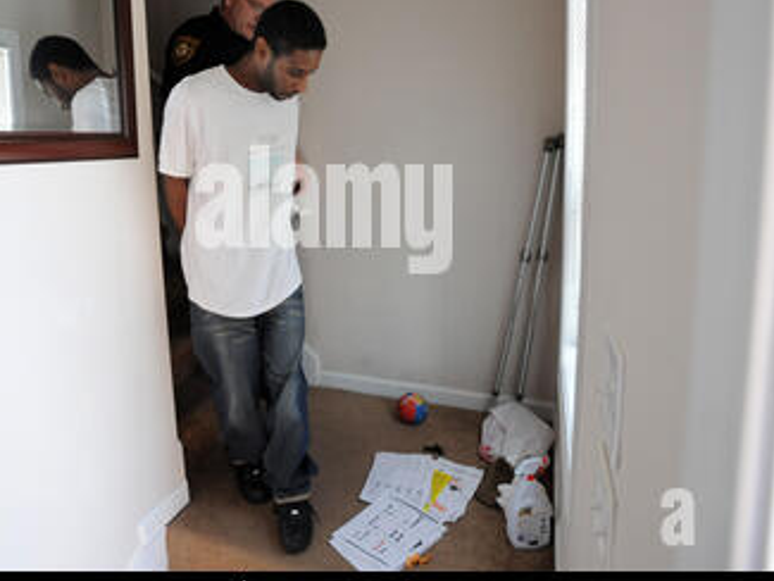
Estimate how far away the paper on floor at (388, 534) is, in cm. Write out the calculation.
Edge pixels: (349, 565), (420, 510)
True size ≈ 27.0 cm
Apparent size = sqrt((420 - 349)^2 + (565 - 510)^2) = 90 px
Focal length ≈ 480 px
Depth = focal length * true size / apparent size = 480 * 27.0 / 90 = 144.0 cm
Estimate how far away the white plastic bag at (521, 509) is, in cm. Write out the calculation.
Edge pixels: (522, 460), (529, 550)
True size ≈ 26.6 cm
Apparent size = sqrt((529 - 522)^2 + (550 - 460)^2) = 90 px
Depth = focal length * true size / apparent size = 480 * 26.6 / 90 = 141.9 cm
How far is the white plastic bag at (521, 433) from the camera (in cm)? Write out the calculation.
Edge pixels: (480, 433), (555, 433)
True size ≈ 28.1 cm
Apparent size = 555 - 480 = 75 px
Depth = focal length * true size / apparent size = 480 * 28.1 / 75 = 179.8 cm
